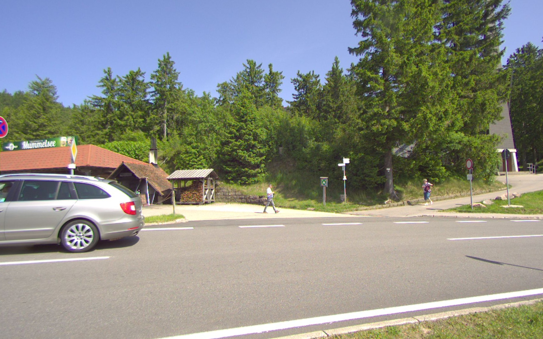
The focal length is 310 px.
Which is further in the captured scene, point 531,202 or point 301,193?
point 301,193

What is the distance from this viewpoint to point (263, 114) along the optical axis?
1234 inches

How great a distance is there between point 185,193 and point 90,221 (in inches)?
793

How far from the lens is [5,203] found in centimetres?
559

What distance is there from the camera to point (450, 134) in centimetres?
2207

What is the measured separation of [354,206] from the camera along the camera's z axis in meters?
20.3

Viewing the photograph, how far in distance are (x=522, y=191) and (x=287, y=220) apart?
19867mm

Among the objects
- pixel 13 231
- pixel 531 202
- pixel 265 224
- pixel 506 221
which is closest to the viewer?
pixel 13 231

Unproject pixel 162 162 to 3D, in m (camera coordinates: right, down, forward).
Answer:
(-13.22, -0.77, 37.21)

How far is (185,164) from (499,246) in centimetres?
2654

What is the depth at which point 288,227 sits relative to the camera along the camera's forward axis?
30.8ft

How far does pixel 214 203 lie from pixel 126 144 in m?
22.4

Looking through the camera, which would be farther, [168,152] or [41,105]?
[41,105]

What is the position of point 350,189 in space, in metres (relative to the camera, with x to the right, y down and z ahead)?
(6.03, 1.46, 23.44)

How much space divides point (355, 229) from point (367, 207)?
39.7 feet

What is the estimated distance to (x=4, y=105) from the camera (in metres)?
58.7

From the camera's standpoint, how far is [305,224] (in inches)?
398

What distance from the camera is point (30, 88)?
58138 millimetres

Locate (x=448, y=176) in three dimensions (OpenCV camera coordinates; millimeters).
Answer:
(14313, 573, 24952)

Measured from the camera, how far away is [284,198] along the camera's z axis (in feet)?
78.4

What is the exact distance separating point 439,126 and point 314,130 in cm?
1480

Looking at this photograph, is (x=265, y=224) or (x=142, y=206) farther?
(x=265, y=224)

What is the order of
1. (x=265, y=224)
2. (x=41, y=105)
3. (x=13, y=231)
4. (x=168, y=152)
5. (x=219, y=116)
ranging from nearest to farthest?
(x=13, y=231), (x=265, y=224), (x=219, y=116), (x=168, y=152), (x=41, y=105)
